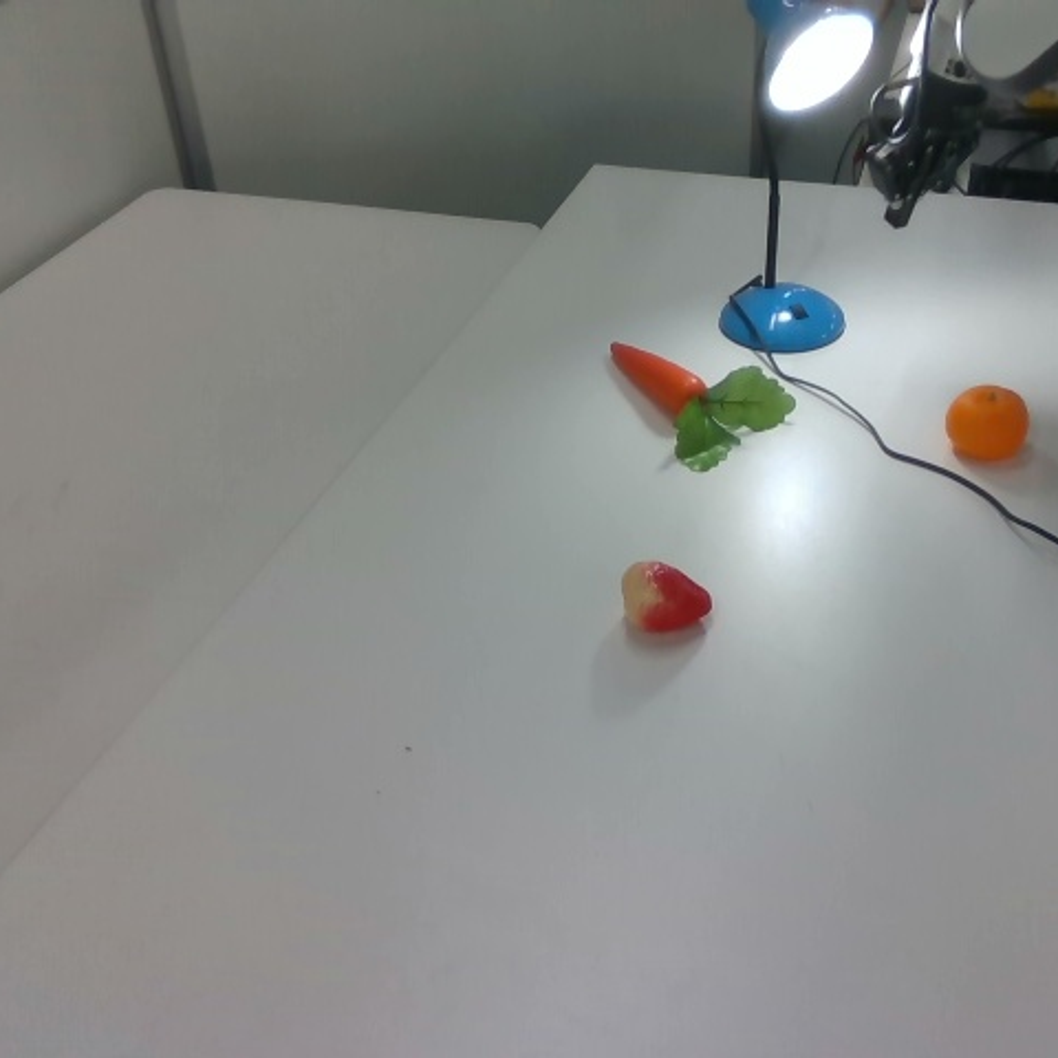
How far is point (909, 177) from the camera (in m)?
1.292
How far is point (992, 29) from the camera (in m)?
1.031
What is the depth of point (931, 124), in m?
1.228
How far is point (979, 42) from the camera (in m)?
1.043
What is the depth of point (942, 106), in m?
1.213
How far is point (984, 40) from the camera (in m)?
1.039
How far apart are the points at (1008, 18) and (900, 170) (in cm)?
28.2
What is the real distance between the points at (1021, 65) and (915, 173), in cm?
25.0
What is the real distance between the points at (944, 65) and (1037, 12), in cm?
17.3
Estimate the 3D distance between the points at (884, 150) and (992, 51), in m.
0.226
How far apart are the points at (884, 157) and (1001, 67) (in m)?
0.223
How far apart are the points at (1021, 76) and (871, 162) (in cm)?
23.4
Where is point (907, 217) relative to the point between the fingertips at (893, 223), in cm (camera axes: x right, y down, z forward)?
1.0, -0.3, -1.4
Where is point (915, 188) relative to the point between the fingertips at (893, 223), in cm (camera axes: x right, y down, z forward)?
1.3, -2.6, -3.6
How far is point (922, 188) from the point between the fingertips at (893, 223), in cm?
5.1
